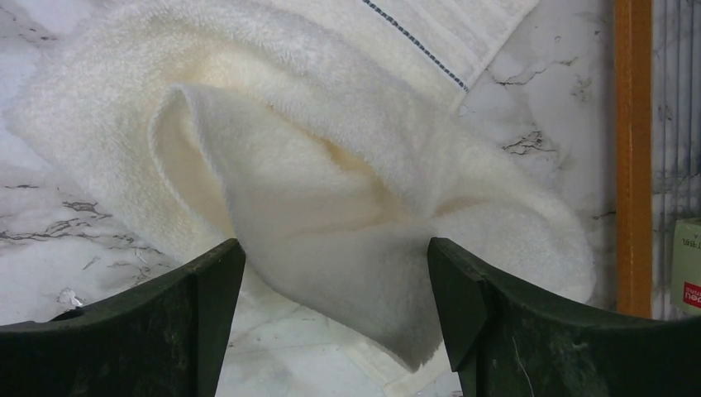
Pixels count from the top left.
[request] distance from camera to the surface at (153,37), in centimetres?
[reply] 12.6
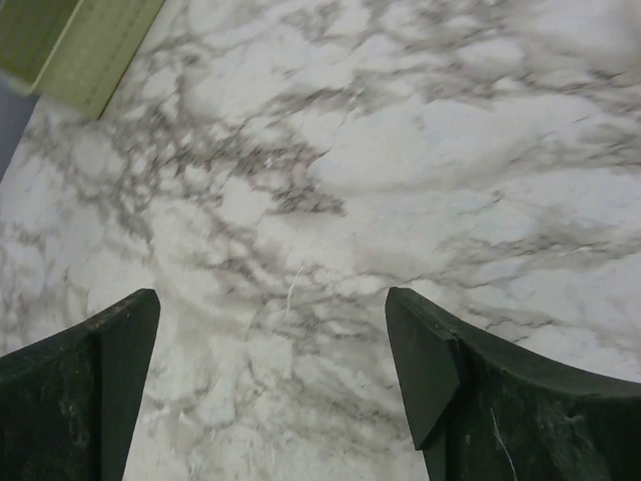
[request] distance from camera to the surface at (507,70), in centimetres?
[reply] 29.8
